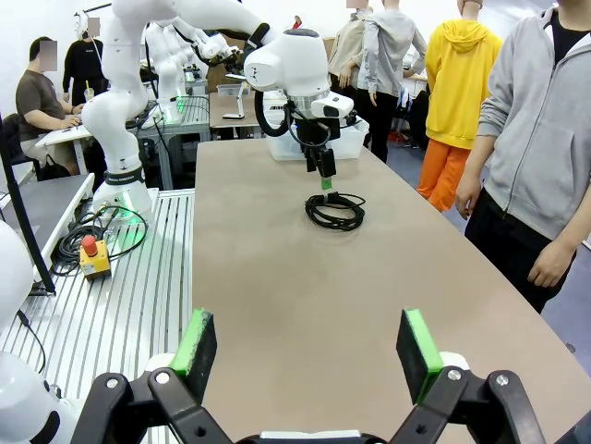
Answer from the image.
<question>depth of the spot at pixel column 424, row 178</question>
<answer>207.4 centimeters</answer>
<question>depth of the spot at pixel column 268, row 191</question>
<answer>84.7 centimeters</answer>
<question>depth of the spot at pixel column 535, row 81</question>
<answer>63.0 centimeters</answer>
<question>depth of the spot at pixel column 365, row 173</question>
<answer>97.4 centimeters</answer>
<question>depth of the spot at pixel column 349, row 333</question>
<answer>48.2 centimeters</answer>
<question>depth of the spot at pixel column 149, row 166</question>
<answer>250.7 centimeters</answer>
